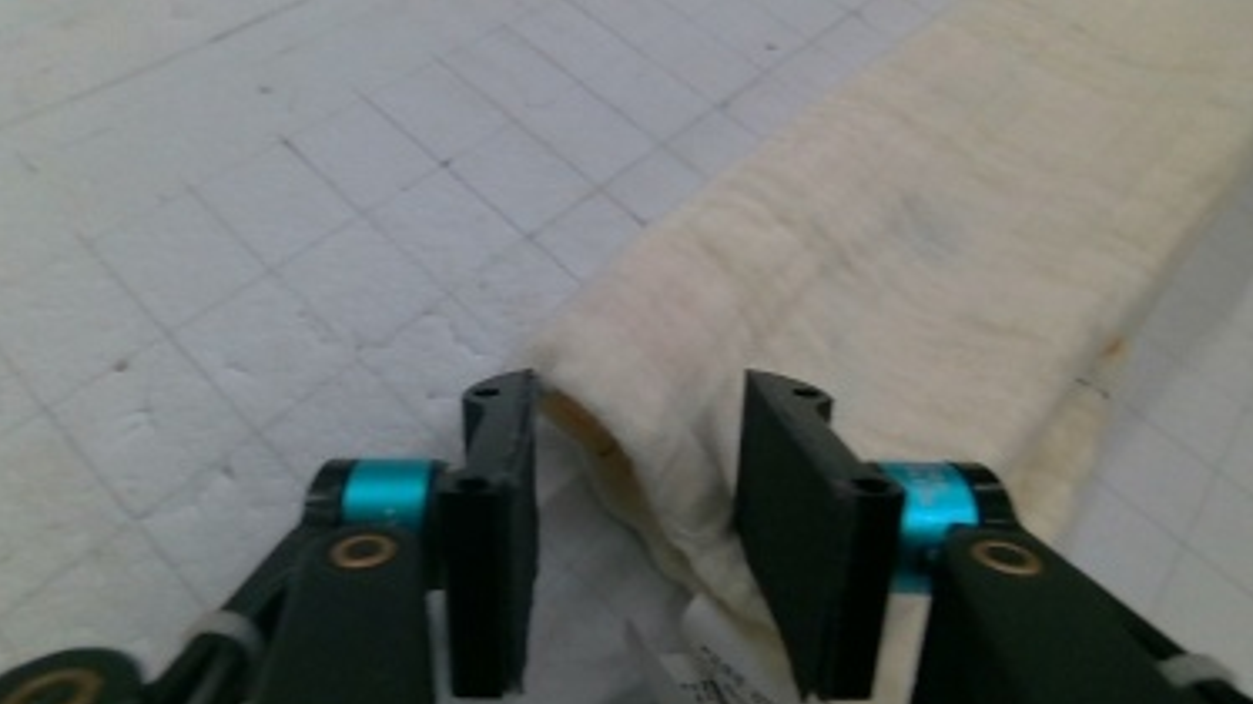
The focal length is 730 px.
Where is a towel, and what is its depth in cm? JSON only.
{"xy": [922, 259], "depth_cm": 13.0}
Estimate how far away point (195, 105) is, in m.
0.141
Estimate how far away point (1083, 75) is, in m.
0.155
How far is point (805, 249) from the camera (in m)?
0.124
